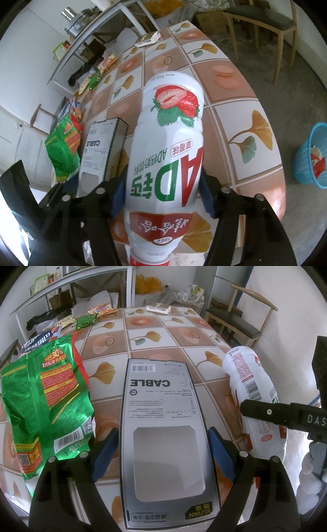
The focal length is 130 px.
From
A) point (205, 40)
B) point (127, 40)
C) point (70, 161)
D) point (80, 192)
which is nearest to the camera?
point (80, 192)

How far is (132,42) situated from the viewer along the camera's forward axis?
1.087 m

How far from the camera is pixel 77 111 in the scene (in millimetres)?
328

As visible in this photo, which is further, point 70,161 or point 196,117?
point 70,161

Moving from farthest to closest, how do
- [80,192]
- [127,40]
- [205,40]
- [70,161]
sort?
[127,40] > [70,161] > [205,40] > [80,192]

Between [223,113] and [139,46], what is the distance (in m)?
0.370

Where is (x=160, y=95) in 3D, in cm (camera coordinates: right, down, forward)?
(-0.1, -3.3, 10.1)

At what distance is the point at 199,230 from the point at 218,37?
4.635 ft

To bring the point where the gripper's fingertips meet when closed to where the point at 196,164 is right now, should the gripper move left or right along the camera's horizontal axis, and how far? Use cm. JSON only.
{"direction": "right", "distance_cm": 2.4}

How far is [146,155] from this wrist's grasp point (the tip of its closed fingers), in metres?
0.050

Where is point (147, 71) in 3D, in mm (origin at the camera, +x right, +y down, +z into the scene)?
(-31, -136, 246)

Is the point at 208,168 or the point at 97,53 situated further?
the point at 97,53

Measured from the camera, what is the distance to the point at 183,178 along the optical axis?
3.20 inches

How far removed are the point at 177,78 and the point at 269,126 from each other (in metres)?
0.125

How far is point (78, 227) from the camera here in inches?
1.99

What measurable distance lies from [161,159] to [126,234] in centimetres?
13.2

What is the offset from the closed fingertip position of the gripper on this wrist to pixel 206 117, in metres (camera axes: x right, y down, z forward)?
(0.050, -0.058, 0.011)

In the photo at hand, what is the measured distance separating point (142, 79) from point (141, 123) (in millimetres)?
179

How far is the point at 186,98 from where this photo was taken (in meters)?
0.100

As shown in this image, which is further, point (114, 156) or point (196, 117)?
point (114, 156)

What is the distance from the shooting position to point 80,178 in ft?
0.557

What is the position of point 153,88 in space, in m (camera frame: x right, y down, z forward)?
(-0.008, -0.042, 0.108)

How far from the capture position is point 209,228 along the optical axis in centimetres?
9.0

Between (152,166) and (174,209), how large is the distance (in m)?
0.033

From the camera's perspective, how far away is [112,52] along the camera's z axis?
1.414ft

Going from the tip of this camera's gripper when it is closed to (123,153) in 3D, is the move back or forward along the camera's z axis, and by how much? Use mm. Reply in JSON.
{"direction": "forward", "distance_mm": 52}

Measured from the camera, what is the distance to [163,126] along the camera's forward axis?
0.090 meters
